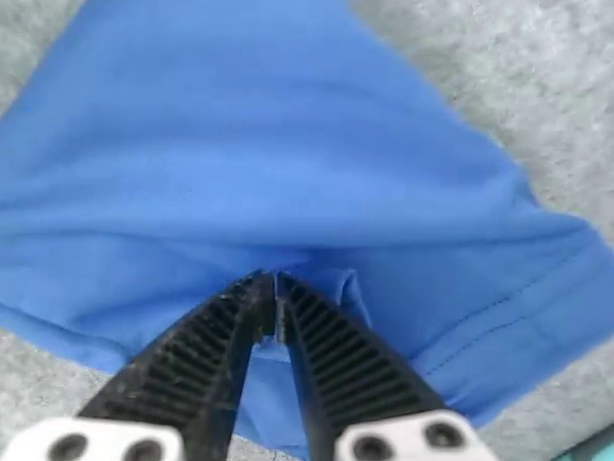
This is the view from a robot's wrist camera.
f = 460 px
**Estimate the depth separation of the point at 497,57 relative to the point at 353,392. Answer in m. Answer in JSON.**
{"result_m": 0.044}

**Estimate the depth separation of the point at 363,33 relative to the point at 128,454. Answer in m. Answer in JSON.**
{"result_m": 0.056}

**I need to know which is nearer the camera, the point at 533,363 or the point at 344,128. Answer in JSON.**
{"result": "point at 344,128"}

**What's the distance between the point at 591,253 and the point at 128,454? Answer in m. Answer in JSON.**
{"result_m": 0.148}

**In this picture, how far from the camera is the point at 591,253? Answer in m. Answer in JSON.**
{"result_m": 0.153}

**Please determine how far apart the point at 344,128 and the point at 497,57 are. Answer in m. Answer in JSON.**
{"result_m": 0.049}

